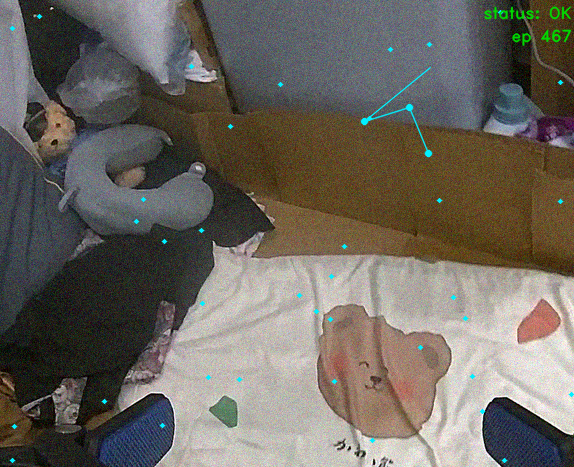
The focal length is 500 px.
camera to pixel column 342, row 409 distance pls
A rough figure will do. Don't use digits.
six hundred one millimetres
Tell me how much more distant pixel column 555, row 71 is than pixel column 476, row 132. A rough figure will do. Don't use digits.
one hundred fifteen millimetres
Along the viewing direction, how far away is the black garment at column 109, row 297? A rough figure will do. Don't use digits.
seven hundred twenty-eight millimetres
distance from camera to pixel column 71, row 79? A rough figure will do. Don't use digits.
seven hundred eighty-one millimetres
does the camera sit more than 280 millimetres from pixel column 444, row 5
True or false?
true
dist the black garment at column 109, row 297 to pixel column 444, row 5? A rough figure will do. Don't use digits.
six hundred thirty-six millimetres
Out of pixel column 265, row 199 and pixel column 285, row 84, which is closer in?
pixel column 285, row 84
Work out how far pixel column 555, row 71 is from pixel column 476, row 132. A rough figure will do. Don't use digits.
two hundred eighty-four millimetres
